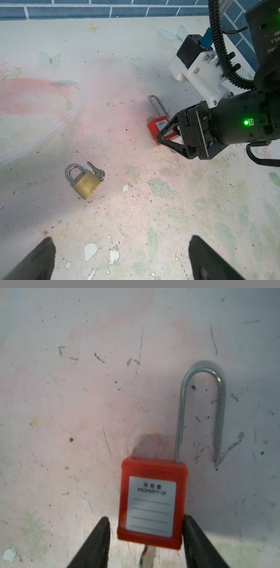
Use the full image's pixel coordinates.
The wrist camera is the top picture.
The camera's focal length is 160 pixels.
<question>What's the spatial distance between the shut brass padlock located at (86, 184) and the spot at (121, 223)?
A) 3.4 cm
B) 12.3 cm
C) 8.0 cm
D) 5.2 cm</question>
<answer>C</answer>
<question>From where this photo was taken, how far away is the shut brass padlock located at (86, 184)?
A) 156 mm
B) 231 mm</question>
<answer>B</answer>
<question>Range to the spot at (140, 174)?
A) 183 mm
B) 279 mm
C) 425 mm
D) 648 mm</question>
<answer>B</answer>
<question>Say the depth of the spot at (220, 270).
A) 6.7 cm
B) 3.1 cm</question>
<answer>A</answer>
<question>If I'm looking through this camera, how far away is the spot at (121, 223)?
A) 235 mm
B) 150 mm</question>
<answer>A</answer>
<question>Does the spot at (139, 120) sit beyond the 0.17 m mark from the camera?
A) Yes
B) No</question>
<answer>A</answer>
